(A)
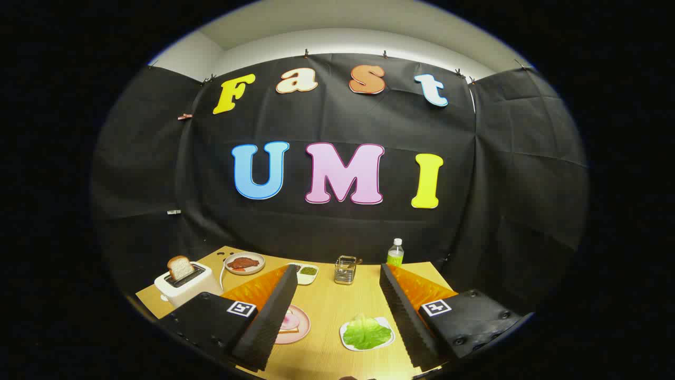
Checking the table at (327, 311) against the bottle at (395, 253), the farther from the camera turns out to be the bottle.
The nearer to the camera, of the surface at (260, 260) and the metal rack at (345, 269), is the metal rack at (345, 269).
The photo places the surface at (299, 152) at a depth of 810 millimetres.
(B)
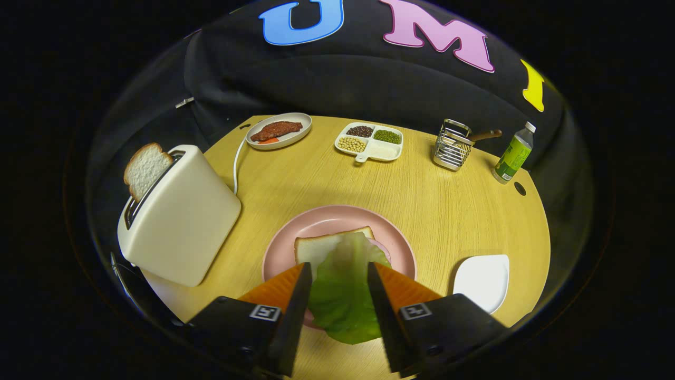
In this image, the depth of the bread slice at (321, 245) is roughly 223 millimetres.
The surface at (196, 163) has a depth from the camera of 169 millimetres.
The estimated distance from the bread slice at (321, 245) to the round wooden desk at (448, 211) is 243 millimetres.
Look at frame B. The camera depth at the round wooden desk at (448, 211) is 286 millimetres.
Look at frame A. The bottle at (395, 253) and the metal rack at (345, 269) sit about 208 millimetres from each other.
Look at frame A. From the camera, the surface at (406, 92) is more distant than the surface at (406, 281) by 679 millimetres.
